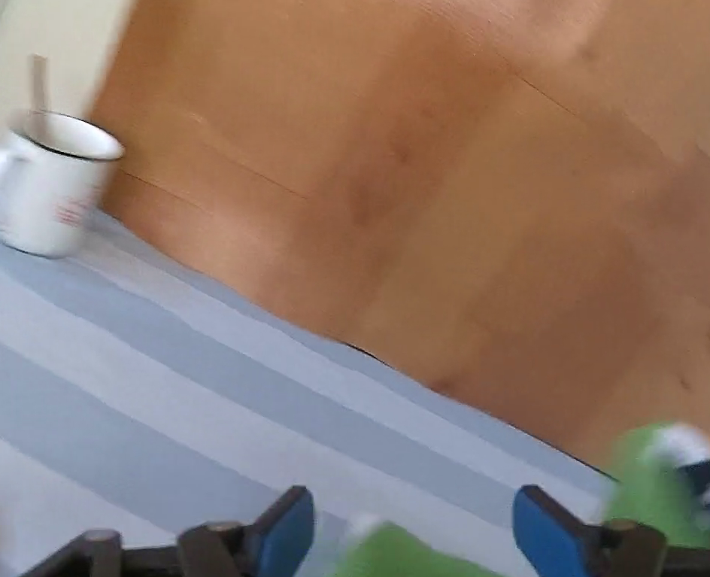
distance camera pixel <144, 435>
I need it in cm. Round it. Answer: Estimated at 28 cm.
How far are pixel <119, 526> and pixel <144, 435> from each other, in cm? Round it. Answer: 6 cm
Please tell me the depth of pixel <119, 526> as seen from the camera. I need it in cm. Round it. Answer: It's about 22 cm away.
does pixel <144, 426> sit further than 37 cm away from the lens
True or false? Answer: false
